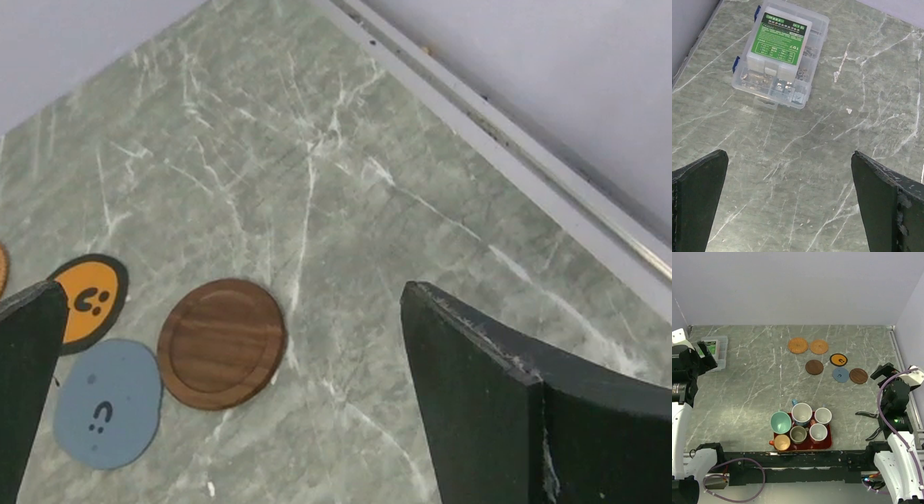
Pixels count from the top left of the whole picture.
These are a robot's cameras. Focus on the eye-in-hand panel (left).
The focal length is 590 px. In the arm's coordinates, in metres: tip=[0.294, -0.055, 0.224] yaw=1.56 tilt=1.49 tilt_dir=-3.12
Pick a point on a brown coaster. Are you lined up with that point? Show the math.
Brown coaster: at (223, 341)
Spot straight below the gripper: (389, 470)
Error right in the image ≈ -0.097 m
Error up in the image ≈ 0.086 m
Image right, in the arm's axes = (cos(yaw), sin(yaw)) = (cos(1.56), sin(1.56)) = (0.011, 1.000)
Image up, in the arm's axes = (-sin(yaw), cos(yaw)) = (-1.000, 0.011)
Move = error right · image right + error up · image up = -0.097 · (0.011, 1.000) + 0.086 · (-1.000, 0.011) = (-0.087, -0.096) m
Goal = tip + move = (0.294, -0.055) + (-0.087, -0.096) = (0.207, -0.151) m
Length of the move = √((-0.087)² + (-0.096)²) = 0.130 m
Lined up (within 0.02 m)? 0.130 ≥ 0.02, so no
